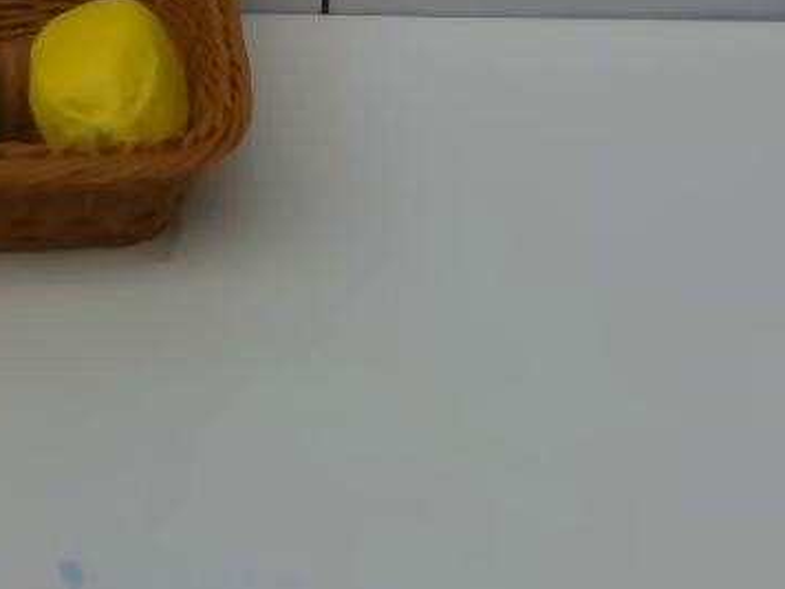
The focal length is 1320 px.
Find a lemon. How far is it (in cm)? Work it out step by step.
Position in the image: (109, 67)
Edges: (31, 73), (183, 68)
Size in pixels = sqrt((183 - 31)^2 + (73 - 68)^2) = 152 px
Physical size ≈ 5.5 cm
Depth = focal length * physical size / size in pixels = 1320 * 5.5 / 152 = 47.8 cm
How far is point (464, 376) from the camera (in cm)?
45.7
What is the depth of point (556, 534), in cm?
41.3
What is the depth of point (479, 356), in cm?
46.3
